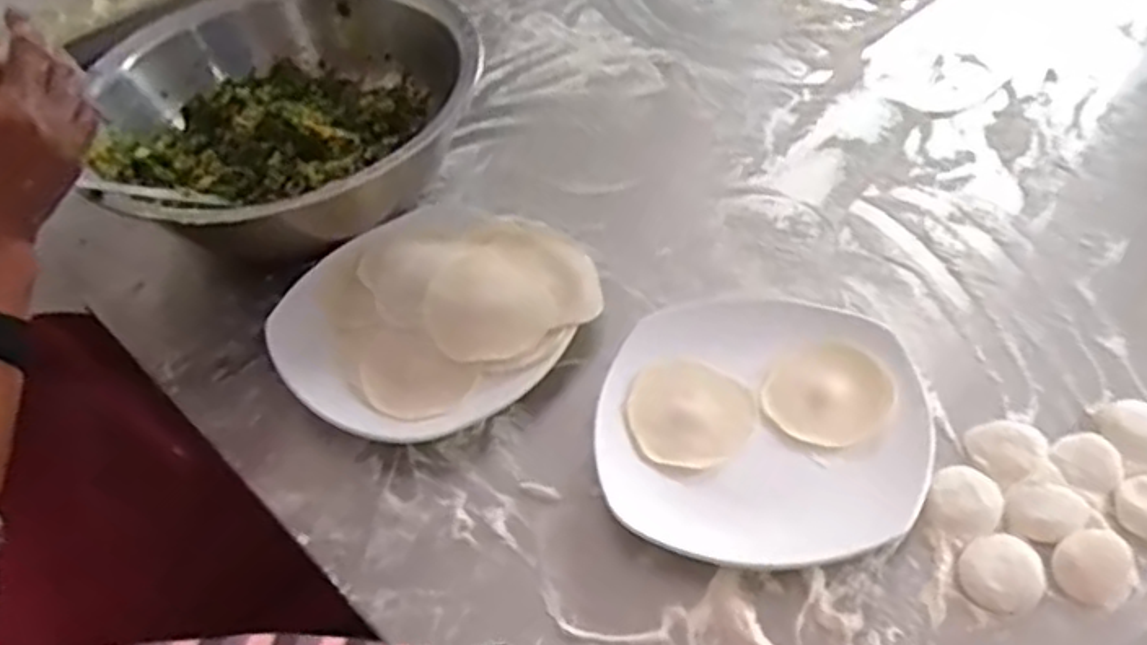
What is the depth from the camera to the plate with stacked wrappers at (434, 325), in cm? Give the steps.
Edge pixels: (301, 402), (571, 239)
Physical span across the line of sight ≈ 19.8 cm
Apparent span = √((571 − 301)² + (402 − 239)²) = 315 px
Focal length ≈ 930 px
Depth = focal length × physical span / apparent span = 930 × 19.8 / 315 = 58.5 cm
